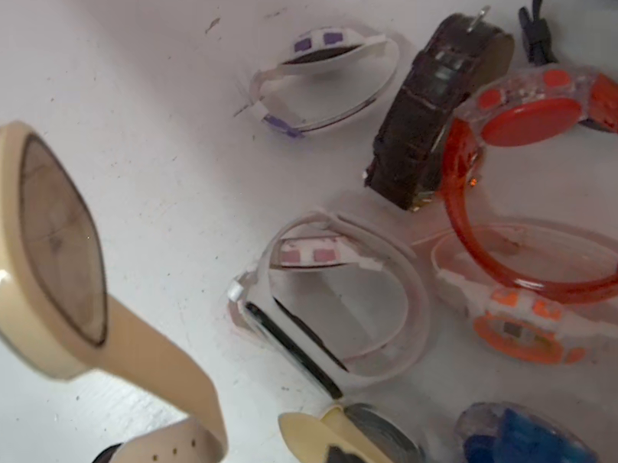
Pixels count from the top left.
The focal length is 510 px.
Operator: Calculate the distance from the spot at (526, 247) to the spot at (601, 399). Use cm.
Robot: around 5.2 centimetres
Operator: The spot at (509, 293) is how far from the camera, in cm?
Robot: around 20.7 centimetres
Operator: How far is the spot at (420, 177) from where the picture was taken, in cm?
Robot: around 22.1 centimetres
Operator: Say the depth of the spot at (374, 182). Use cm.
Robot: around 23.7 centimetres
